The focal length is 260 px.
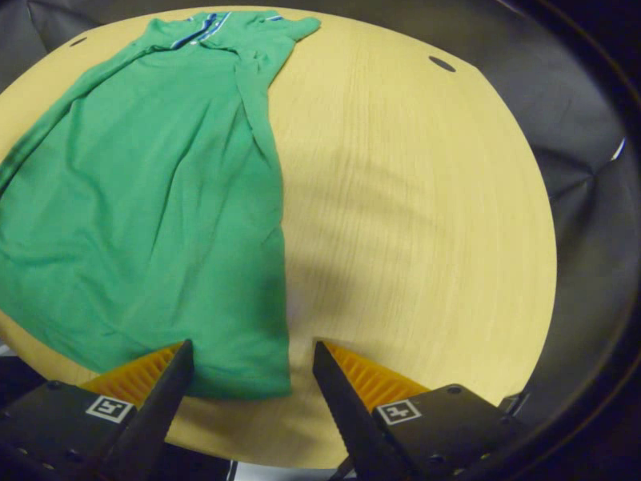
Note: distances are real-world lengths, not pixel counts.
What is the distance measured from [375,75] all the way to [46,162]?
0.370 m

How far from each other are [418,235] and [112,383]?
0.204m

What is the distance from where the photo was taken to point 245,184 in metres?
0.157

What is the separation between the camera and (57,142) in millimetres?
122

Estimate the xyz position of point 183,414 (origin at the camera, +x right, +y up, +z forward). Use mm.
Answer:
(-75, -126, 107)

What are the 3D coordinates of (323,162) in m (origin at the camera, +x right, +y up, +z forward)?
(0.004, 0.063, 0.178)

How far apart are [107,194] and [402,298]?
0.216 metres

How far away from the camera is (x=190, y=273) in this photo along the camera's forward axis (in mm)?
132

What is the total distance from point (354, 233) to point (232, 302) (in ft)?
0.291

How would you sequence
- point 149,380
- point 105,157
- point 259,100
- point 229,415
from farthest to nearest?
point 259,100 → point 105,157 → point 229,415 → point 149,380

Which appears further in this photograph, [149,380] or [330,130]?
[330,130]

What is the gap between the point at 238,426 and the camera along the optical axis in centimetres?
11.3

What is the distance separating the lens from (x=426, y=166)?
20.1 cm

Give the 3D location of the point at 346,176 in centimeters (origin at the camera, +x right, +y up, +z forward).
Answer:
(2.0, 5.1, 17.8)

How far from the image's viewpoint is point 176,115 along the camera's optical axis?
0.532 ft

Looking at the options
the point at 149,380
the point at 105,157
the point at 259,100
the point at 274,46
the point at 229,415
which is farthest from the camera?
the point at 274,46

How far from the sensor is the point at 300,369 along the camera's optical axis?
132 millimetres

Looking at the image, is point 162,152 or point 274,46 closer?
point 162,152

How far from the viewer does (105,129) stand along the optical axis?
142 mm

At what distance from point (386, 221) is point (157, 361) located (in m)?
0.169

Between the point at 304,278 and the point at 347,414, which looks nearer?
the point at 347,414

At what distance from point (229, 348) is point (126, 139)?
0.193 m

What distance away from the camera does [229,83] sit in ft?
0.615
